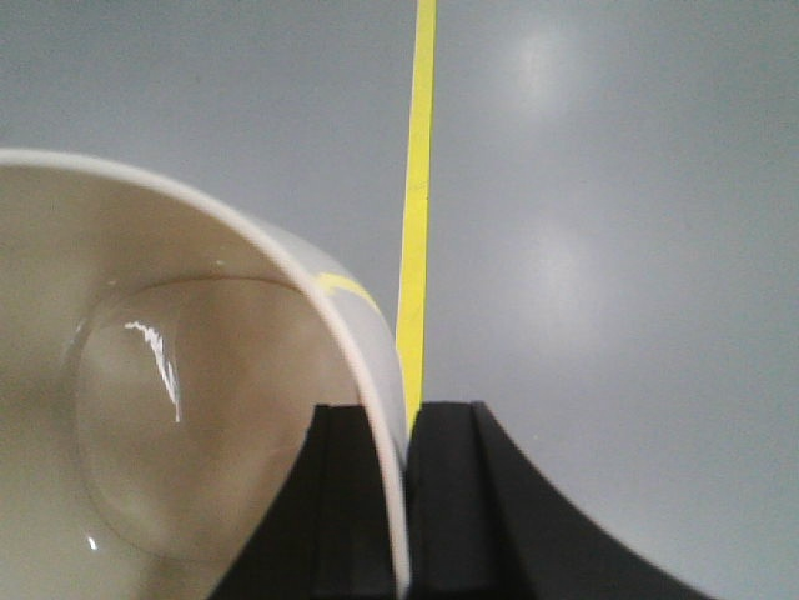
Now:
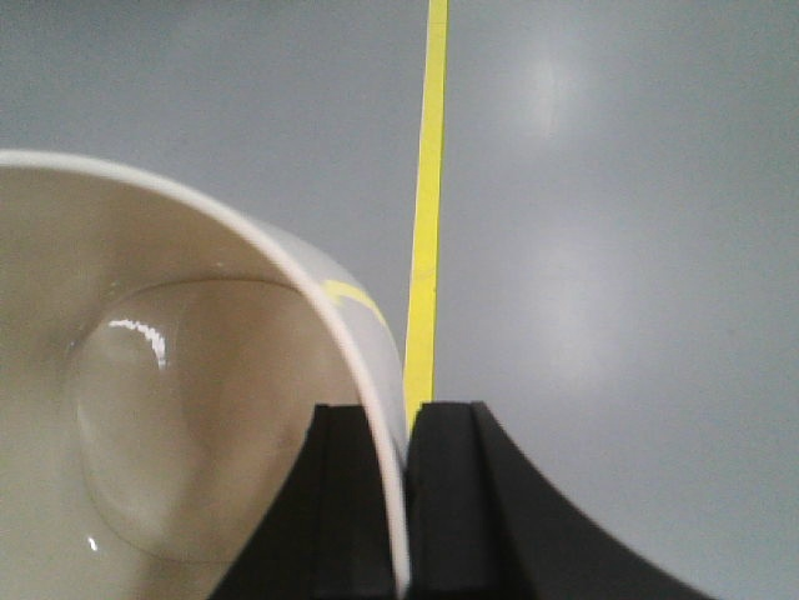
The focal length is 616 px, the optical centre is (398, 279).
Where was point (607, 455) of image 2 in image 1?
[578, 334]
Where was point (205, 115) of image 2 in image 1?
[219, 64]
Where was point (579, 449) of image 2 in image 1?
[555, 329]
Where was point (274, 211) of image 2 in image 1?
[283, 143]
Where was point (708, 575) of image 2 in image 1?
[663, 424]
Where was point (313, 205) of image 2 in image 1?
[319, 138]
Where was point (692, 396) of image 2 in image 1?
[654, 288]
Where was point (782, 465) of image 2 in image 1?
[731, 341]
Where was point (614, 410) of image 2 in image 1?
[586, 299]
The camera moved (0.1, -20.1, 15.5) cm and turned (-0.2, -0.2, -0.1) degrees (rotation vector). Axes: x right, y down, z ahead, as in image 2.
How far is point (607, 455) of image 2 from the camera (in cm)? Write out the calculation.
Match in image 1: (578, 334)
Lens distortion: small
Corrected for the turn = (578, 334) rotated by (0.2, 0.2, 0.1) degrees = (580, 332)
Disparity in y = 332 - 455 = -123 px
Pixels from centre = 332 - 279 = 53 px
Depth = (focal length × move down - pixels from centre × move ahead) / disparity = (616 × (-20.1) - 53 × 15.5) / (-123) = (-12381.6 - 821.5) / (-123) = -13203.1 / (-123) = 107.3 cm
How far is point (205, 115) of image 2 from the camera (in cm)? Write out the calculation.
Match in image 1: (219, 64)
Lens distortion: small
Corrected for the turn = (219, 64) rotated by (0.2, 0.2, 0.1) degrees = (221, 61)
Disparity in y = 61 - 115 = -54 px
Pixels from centre = 61 - 279 = -218 px
Depth = (focal length × move down - pixels from centre × move ahead) / disparity = (616 × (-20.1) - (-218) × 15.5) / (-54) = (-12381.6 - (-3379)) / (-54) = -9002.6 / (-54) = 166.7 cm
